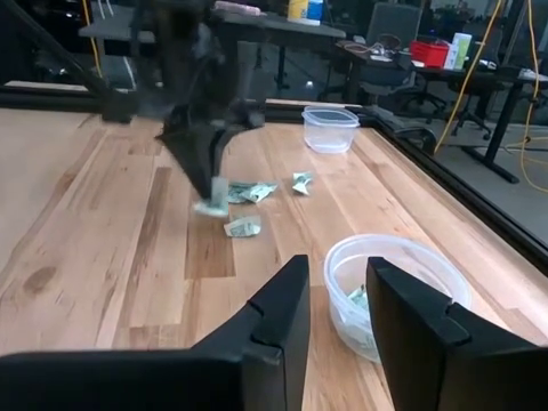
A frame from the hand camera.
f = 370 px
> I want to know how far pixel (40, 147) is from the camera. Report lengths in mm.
Approximately 553 millimetres.
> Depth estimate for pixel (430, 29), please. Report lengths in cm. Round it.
Approximately 328 centimetres.
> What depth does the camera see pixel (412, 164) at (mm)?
Approximately 638 millimetres.
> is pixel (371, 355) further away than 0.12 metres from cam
Yep.
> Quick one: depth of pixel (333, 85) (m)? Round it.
Approximately 3.56 metres.
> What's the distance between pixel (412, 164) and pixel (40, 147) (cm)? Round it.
Approximately 59 centimetres.
